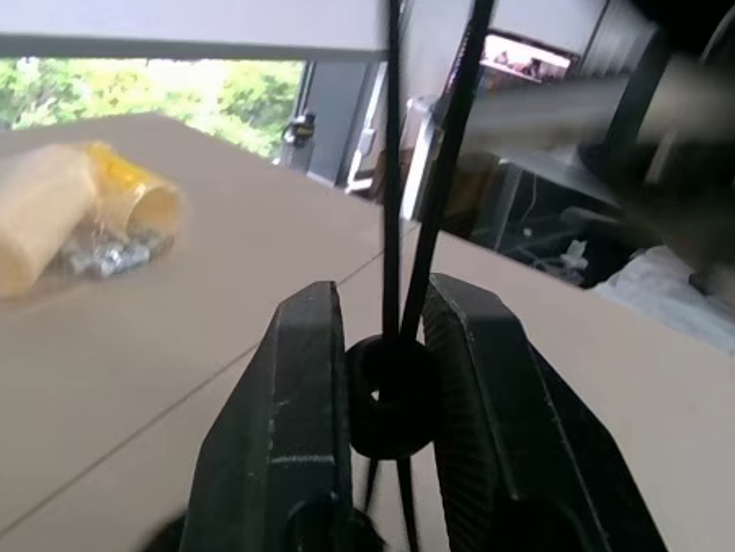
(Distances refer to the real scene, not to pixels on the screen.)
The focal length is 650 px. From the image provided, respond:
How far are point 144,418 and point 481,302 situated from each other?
0.276 meters

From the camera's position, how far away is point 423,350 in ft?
0.285

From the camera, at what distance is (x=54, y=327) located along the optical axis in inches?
14.52

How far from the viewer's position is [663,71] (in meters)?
0.095

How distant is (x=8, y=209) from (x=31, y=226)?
0.024 m

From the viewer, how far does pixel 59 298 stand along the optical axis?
1.290ft

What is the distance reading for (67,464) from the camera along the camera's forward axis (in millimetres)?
284

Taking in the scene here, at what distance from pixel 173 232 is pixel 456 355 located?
41.5 centimetres

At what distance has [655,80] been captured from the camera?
9.6 cm

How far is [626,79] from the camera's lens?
9.7 centimetres

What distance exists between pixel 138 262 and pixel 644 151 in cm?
39.2

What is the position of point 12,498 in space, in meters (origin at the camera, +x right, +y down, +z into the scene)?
(-0.148, 0.094, 0.260)

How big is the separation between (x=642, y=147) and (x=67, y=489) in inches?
10.59

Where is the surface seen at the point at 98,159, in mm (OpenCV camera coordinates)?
(-190, -83, 440)

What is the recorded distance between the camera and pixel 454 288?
94 mm

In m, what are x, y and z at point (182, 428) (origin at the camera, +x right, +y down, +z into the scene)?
(-0.094, 0.078, 0.324)

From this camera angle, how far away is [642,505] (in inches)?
2.55
